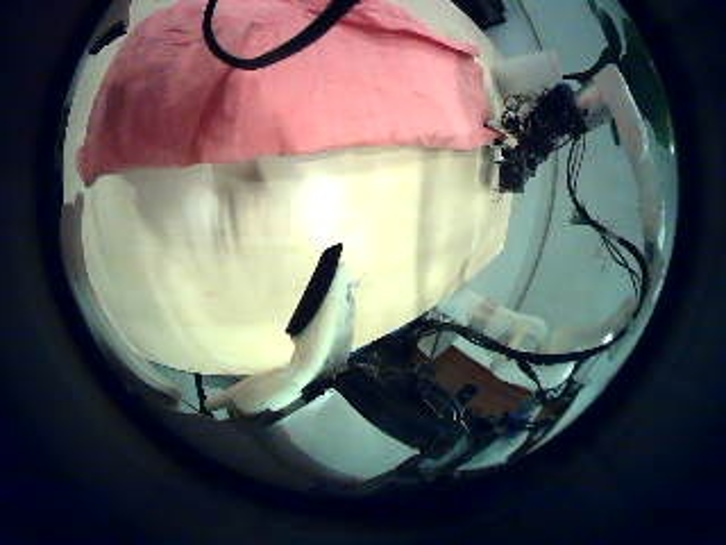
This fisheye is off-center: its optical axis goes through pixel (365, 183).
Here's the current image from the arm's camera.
Q1. Give me the difference in range between the spot at pixel (504, 164) and the spot at pixel (239, 198), the first being farther.
A1. 19.6 cm

Q2. Which has the larger depth value, the spot at pixel (470, 119) or the spot at pixel (296, 112)?
A2. the spot at pixel (470, 119)

Q3. Next: the spot at pixel (459, 189) or the spot at pixel (314, 128), which is closer to the camera?
A3. the spot at pixel (314, 128)

Q4. Along the viewing direction, how far away is the spot at pixel (475, 185)?
A4. 33.9 cm

Q5. Estimate the real-world distance between the spot at pixel (296, 112) and the spot at pixel (314, 128).
A5. 2.0 cm

Q6. Kindly provide the distance between the spot at pixel (475, 185) and the spot at pixel (504, 164).
A6. 9.6 cm

